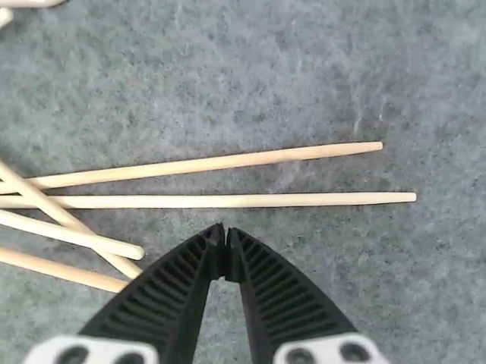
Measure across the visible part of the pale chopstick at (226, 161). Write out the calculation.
Actual size ≈ 15.7 cm
Opposite edges: (31, 184), (382, 144)
Apparent size = sqrt((382 - 31)^2 + (184 - 144)^2) = 353 px
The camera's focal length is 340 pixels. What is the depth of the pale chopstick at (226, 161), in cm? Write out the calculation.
Distance = focal length * actual size / apparent size = 340 * 15.7 / 353 = 15.1 cm
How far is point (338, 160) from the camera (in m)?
0.157
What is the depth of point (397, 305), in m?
0.157
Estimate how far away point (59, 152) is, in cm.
15.4
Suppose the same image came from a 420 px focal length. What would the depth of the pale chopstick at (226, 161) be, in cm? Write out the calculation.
Distance = focal length * actual size / apparent size = 420 * 15.7 / 353 = 18.7 cm
